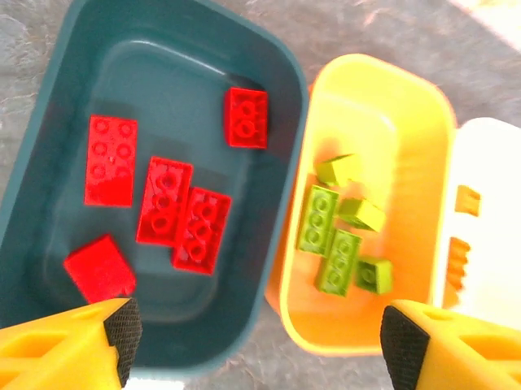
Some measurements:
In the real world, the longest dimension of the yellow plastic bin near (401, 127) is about twenty-five centimetres.
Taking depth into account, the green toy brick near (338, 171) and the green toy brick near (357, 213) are four centimetres apart.
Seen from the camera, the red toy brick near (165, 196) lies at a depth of twenty-four centimetres.
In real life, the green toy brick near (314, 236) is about six centimetres long.
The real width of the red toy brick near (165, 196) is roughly three centimetres.
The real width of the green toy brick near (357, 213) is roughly four centimetres.
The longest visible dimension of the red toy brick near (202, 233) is six centimetres.
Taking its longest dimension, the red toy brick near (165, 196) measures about six centimetres.
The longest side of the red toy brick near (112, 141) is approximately six centimetres.
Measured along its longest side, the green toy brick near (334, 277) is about six centimetres.
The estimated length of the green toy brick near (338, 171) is four centimetres.
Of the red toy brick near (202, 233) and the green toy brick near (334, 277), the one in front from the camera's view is the red toy brick.
